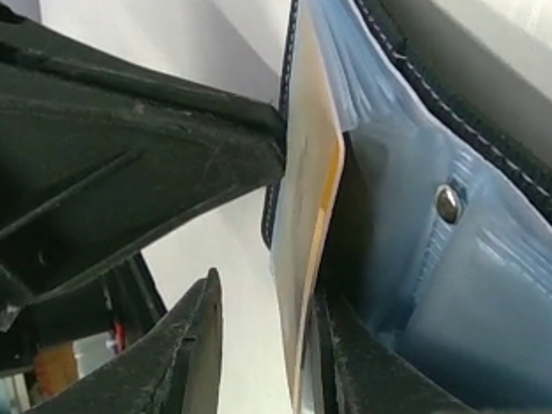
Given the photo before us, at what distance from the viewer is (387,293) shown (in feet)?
0.407

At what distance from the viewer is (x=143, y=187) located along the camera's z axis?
7.04 inches

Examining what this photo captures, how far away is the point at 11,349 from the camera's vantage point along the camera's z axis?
1.457 feet

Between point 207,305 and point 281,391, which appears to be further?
point 281,391

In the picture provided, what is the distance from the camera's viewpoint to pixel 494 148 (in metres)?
0.098

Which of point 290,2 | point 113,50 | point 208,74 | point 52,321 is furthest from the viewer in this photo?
point 52,321

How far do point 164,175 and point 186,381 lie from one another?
0.279 ft

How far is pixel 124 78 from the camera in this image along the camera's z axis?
0.565ft

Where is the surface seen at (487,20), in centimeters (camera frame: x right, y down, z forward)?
(3.4, -3.0, 11.0)

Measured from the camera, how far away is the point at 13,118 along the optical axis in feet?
0.555

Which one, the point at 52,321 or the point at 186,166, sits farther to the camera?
the point at 52,321

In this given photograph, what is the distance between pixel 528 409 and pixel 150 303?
1.112 ft

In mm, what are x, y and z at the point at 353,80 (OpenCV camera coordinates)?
(14, -22, 122)

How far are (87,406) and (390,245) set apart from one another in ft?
0.198

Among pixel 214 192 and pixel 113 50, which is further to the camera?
pixel 113 50

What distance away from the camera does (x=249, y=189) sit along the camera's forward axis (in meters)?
0.177

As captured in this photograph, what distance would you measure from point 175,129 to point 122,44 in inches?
7.66

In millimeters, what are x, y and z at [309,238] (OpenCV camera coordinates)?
(6, 6, 132)

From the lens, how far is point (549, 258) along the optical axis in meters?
0.088

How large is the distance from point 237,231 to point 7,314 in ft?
0.268

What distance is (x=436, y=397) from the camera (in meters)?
0.083

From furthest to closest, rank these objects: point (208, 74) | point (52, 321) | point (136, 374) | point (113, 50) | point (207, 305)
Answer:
1. point (52, 321)
2. point (113, 50)
3. point (208, 74)
4. point (207, 305)
5. point (136, 374)

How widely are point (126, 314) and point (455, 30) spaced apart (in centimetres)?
38.0
